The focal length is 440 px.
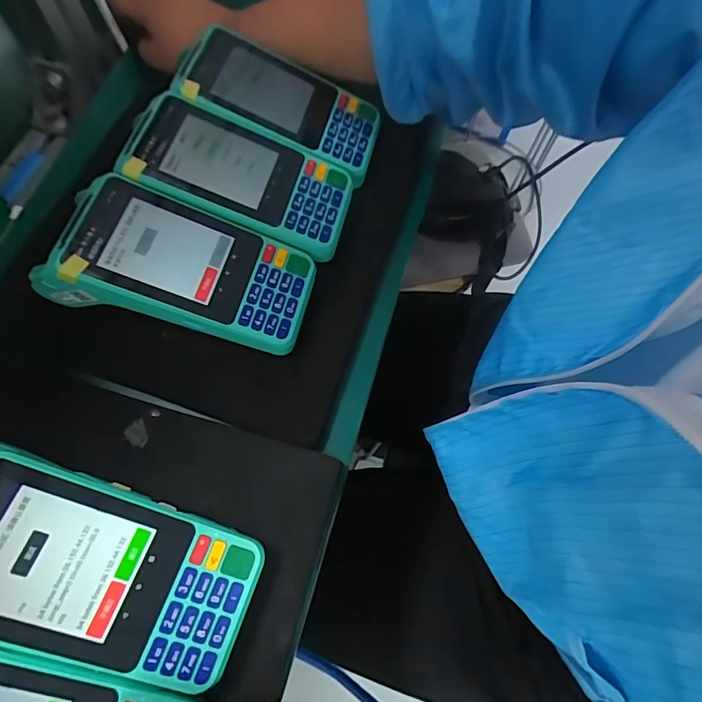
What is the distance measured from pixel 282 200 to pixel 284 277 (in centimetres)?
5.7

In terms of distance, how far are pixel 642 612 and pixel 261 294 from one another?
0.243m

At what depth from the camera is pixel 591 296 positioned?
0.226m

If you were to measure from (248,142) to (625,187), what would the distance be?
240mm

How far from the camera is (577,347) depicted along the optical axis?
0.220 meters

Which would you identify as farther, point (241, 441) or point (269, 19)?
point (269, 19)

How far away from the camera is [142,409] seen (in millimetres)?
283

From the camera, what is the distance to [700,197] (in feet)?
0.640

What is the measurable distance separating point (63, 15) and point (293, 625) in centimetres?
45.3

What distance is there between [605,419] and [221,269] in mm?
228

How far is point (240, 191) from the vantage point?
0.981ft

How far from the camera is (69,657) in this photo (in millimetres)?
200

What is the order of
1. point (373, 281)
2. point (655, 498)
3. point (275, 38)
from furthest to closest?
1. point (275, 38)
2. point (373, 281)
3. point (655, 498)

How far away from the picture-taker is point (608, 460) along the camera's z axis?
0.178 meters

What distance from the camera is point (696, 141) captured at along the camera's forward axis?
0.191 m

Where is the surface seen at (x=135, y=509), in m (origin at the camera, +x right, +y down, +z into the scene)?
(-0.108, 0.080, 0.223)

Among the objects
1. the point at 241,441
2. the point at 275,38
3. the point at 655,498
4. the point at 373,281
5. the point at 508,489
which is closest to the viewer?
the point at 655,498

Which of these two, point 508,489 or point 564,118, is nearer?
point 508,489

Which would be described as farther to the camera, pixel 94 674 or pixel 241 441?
pixel 241 441

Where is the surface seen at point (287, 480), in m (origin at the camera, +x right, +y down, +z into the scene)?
(-0.039, 0.079, 0.270)

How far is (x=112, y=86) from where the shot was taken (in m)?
0.394

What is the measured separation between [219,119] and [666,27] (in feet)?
0.866

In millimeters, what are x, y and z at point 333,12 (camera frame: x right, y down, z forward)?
(-12, -230, 302)
